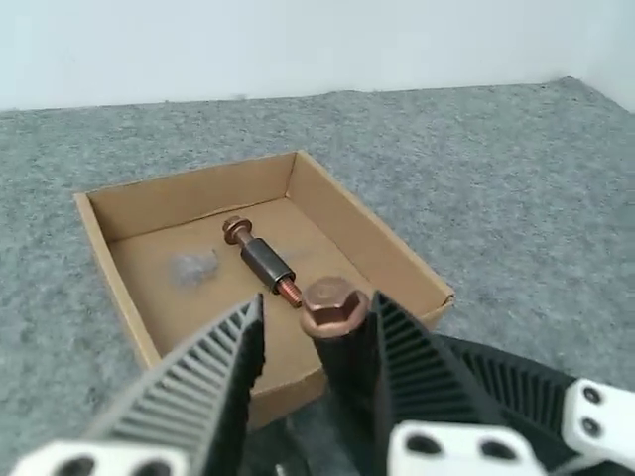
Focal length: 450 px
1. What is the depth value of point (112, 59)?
Estimated at 37.3 cm.
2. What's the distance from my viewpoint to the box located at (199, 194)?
27.7 cm.
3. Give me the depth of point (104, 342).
Point (104, 342) sits about 21.5 cm away.
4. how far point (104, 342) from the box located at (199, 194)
Just about 10.2 cm.
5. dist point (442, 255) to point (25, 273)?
It comes to 24.1 cm.
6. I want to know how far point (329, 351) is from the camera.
The camera is 10.1 cm from point (329, 351).
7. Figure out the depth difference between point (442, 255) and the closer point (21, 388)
It's 9.7 cm deeper.
